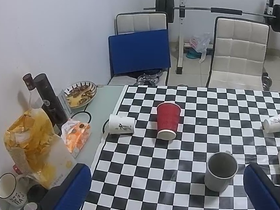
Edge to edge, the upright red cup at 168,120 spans 3.1 inches.
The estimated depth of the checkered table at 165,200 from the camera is 21.6 inches.
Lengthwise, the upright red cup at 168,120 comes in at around 5.3 inches.
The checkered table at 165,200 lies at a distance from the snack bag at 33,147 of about 15.6 inches.
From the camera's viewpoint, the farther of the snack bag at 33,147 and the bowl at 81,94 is the bowl.
